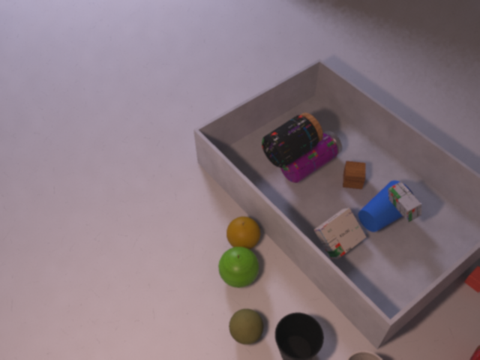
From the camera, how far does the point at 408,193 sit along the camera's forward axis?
1.05 meters

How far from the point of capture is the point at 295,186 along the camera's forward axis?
1222mm

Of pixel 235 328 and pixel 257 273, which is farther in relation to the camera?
pixel 257 273

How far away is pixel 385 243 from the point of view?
112.2 centimetres

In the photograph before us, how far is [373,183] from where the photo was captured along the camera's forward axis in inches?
48.17

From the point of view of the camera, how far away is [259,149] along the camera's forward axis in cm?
129.5

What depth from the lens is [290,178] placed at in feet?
3.97

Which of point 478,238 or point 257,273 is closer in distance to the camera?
point 257,273

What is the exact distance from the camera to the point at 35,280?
1.08 metres

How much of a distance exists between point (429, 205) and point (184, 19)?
3.154 feet

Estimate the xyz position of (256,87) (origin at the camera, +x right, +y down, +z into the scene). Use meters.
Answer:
(0.048, -0.262, 1.441)

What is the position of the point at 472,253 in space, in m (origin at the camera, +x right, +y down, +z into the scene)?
(0.447, 0.142, 0.979)

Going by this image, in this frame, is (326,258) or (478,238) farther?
(478,238)

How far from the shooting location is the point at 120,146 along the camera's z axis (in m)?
1.31

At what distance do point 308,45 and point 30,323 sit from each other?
1.08 m

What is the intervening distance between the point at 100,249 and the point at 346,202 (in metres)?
0.57

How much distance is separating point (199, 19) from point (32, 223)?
2.790 feet
